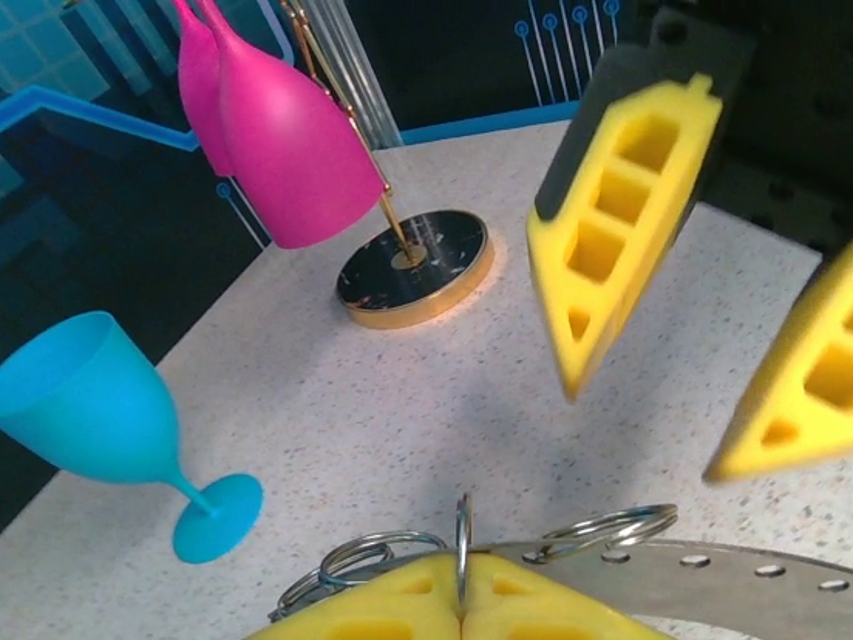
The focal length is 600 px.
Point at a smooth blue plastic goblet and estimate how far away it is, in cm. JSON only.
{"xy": [78, 394], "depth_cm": 31.3}
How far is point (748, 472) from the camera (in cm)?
11.2
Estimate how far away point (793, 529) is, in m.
0.292
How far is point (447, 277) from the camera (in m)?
0.522
